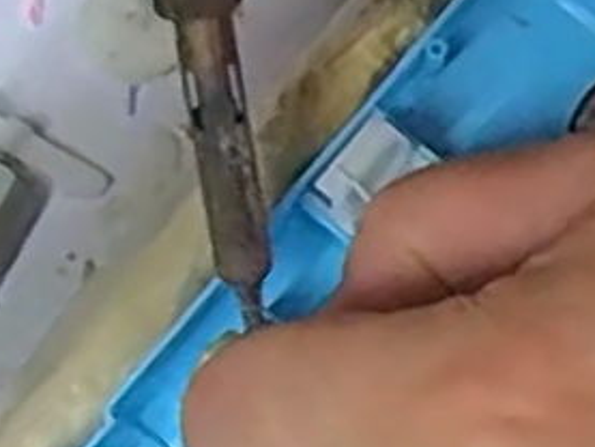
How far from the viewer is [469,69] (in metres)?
0.24

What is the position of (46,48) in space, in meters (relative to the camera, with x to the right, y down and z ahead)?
(-0.050, -0.035, 0.276)

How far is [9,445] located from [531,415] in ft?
0.34

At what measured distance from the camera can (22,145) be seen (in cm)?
26.5

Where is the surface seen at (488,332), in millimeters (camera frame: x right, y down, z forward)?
(21, 12, 160)

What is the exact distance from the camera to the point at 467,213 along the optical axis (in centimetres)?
19.3

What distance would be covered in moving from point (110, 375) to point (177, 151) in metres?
0.06

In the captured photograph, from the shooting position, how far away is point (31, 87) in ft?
0.91

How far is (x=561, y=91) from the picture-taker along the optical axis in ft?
0.79

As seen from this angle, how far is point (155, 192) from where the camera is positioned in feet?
0.90

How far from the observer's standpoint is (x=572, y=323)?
6.19 inches

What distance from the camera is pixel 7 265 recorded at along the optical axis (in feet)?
0.88

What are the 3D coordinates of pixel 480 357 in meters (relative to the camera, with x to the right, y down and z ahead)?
(0.020, 0.015, 0.158)

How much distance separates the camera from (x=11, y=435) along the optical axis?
9.01 inches
